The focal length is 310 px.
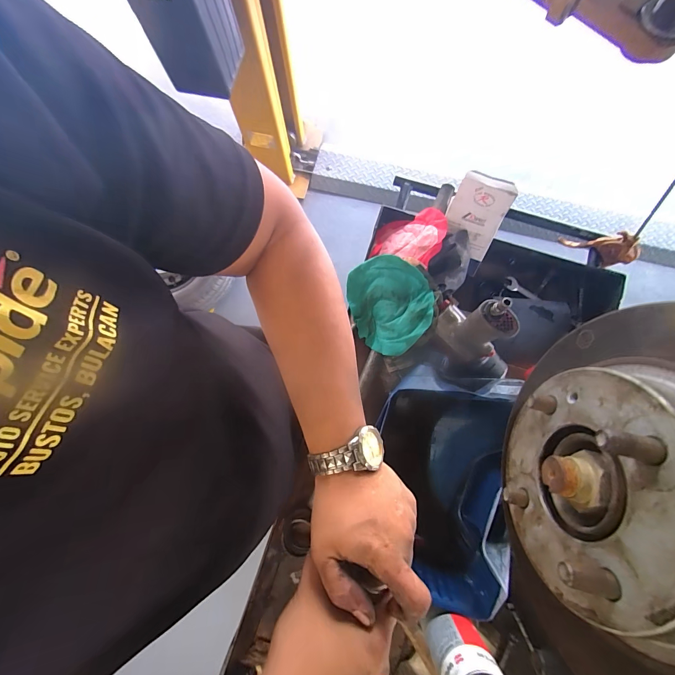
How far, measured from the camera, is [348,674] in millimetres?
220

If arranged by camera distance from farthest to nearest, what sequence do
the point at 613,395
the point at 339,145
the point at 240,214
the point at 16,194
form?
the point at 339,145 → the point at 240,214 → the point at 613,395 → the point at 16,194

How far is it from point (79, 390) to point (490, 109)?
59.15 inches

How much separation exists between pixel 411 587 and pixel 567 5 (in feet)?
2.182

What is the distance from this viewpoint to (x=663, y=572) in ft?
0.438

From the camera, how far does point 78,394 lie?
15.2 cm

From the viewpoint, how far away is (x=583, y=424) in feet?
0.619

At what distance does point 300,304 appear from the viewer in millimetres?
281

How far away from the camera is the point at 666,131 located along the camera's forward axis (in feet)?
3.237

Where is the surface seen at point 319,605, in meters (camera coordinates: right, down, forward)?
(-0.014, 0.211, 0.245)

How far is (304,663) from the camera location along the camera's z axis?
0.727ft

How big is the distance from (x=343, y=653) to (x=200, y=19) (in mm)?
1108

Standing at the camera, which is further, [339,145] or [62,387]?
[339,145]

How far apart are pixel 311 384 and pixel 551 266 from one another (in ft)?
1.780

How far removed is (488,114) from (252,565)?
1.554 m

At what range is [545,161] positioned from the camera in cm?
124.8

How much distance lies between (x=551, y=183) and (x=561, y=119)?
263mm

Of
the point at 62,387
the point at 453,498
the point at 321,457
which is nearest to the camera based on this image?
the point at 62,387

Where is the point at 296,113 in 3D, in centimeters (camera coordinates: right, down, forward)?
(-19.3, -106.2, 147.7)

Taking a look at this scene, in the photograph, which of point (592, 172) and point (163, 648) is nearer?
point (163, 648)

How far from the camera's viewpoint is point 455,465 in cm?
53.6

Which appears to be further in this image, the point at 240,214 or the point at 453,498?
the point at 453,498

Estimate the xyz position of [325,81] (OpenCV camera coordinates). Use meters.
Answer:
(-0.056, -1.196, 1.455)
